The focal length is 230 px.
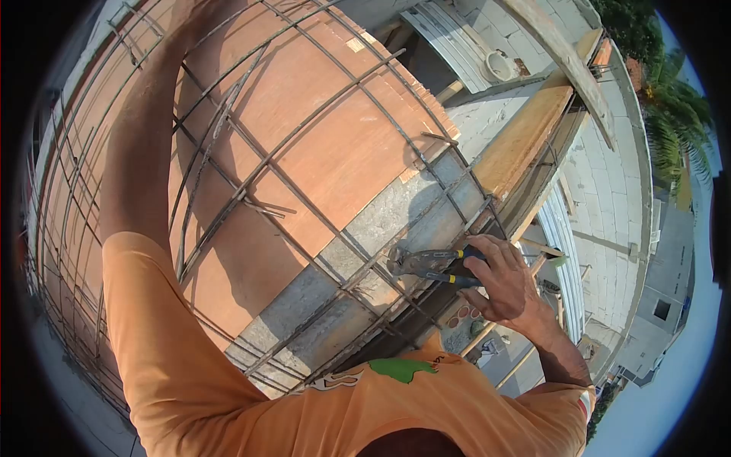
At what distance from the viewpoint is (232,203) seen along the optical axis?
22.3cm

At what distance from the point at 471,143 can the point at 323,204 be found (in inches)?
23.20

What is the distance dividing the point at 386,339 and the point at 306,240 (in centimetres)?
20.2

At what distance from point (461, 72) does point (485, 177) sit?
58.79 inches

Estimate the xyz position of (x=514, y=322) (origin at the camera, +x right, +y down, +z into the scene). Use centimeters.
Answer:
(18.6, 12.3, 24.8)

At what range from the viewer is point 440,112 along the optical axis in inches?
10.93

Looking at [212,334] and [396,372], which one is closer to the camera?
[396,372]

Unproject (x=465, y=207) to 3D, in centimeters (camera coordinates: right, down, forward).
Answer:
(13.7, -3.2, 32.5)

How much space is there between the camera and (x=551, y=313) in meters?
0.234

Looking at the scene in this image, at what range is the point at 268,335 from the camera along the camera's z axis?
0.295 metres

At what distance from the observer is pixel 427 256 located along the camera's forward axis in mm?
293

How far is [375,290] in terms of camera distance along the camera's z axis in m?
0.321

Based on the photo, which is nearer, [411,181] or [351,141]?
[351,141]

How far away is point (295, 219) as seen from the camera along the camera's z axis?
260 mm

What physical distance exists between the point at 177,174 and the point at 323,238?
20.9 cm

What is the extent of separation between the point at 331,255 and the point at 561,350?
0.363 meters

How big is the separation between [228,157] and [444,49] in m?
1.779

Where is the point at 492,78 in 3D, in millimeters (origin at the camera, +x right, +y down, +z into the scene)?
(930, -1179, 1363)

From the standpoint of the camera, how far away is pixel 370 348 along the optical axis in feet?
1.114

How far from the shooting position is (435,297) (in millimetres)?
391
